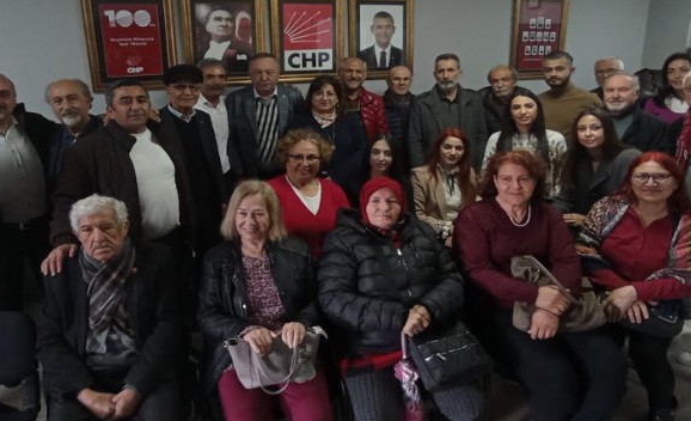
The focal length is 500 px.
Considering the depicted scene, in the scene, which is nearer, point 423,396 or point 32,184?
point 423,396

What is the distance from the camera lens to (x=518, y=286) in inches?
83.0

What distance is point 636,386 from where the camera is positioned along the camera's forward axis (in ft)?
8.88

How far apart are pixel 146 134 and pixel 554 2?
4757 millimetres

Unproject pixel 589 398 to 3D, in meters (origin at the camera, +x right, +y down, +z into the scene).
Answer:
(0.98, 0.76, 2.04)

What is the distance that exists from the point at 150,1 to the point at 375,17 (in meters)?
1.91

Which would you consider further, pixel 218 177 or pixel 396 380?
pixel 218 177

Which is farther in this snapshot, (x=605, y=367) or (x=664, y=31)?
(x=664, y=31)

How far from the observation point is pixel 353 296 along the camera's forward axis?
2036 millimetres

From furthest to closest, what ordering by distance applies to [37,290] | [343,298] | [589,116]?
[37,290] > [589,116] > [343,298]

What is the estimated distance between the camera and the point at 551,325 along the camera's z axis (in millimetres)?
2036

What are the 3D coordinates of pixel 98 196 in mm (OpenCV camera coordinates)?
(-953, -53, 1919)

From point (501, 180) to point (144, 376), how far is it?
1.66m

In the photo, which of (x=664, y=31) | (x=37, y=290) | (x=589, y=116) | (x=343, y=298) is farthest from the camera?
(x=664, y=31)

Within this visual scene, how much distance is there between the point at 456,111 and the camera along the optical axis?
366 centimetres

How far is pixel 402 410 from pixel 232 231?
3.31 ft

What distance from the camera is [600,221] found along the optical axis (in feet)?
7.76

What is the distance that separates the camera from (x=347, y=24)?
4.38m

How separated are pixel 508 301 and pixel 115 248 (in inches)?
63.5

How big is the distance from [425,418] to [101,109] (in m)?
3.19

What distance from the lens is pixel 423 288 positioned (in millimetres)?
2125

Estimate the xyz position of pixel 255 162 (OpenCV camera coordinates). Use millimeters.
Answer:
(-592, -318, 3265)

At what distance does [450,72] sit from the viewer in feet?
11.8
